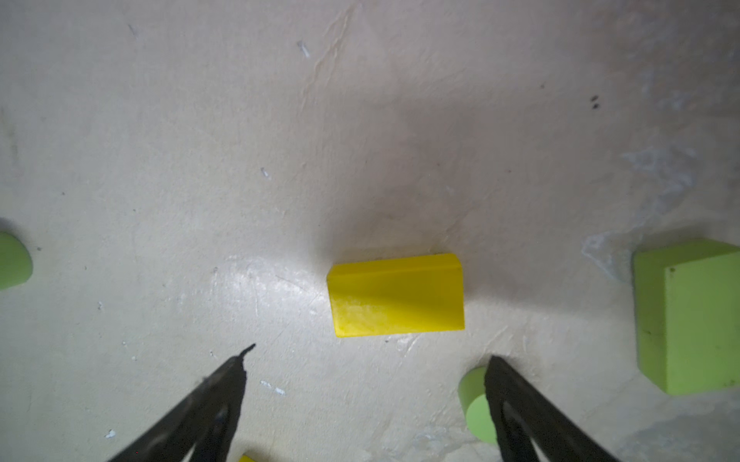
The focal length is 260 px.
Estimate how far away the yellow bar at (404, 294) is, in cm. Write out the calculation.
Actual span ≈ 6.0 cm
Edges: (329, 300), (463, 291)
Span in pixels = √((463 - 329)² + (300 - 291)²) = 134 px
Depth = focal length · actual span / span in pixels = 260 · 6.0 / 134 = 11.6 cm
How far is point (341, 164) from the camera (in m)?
0.121
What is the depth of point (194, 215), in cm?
13.4
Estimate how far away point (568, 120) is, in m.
0.109
